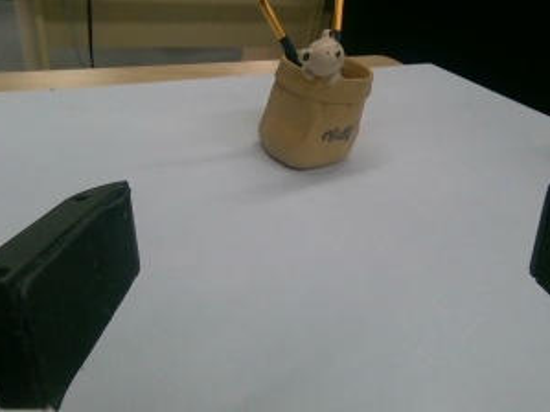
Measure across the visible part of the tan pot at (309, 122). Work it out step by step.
Physical size ≈ 7.6 cm
Edges: (269, 98), (359, 124)
Size in the image = √((359 − 269)² + (124 − 98)²) = 94 px
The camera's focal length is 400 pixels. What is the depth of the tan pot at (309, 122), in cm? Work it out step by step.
Distance = focal length × physical size ÷ size in the image = 400 × 7.6 ÷ 94 = 32.3 cm
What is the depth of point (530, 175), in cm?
40.6
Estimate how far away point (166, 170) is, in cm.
29.3
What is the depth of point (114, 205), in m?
0.08
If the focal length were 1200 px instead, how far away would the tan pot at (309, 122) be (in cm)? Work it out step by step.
Distance = focal length × physical size ÷ size in the image = 1200 × 7.6 ÷ 94 = 97.0 cm
